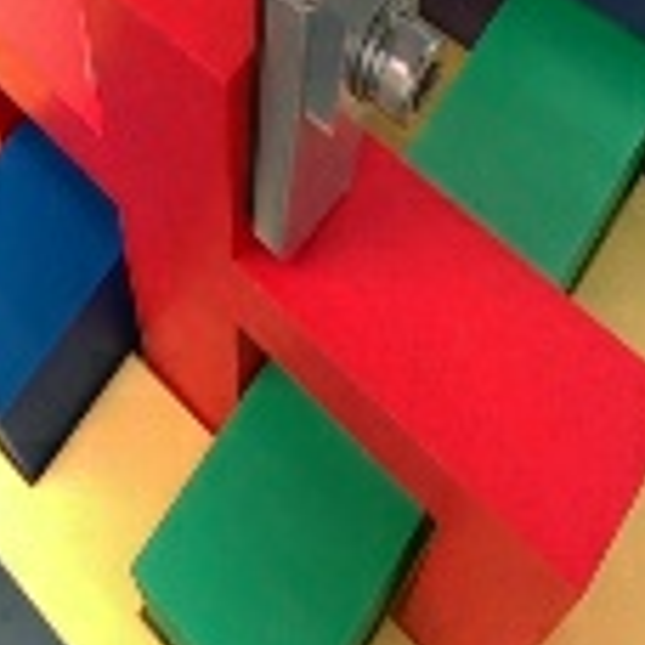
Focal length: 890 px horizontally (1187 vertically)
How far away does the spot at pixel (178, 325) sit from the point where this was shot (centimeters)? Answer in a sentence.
Looking through the camera, the spot at pixel (178, 325) is about 18.3 cm away.

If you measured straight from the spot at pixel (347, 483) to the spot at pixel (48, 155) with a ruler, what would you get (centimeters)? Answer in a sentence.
The distance from the spot at pixel (347, 483) to the spot at pixel (48, 155) is 8.5 cm.

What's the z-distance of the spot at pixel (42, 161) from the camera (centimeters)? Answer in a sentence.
From where the picture was taken, the spot at pixel (42, 161) is about 18.8 cm away.

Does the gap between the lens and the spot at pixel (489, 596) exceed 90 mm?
yep

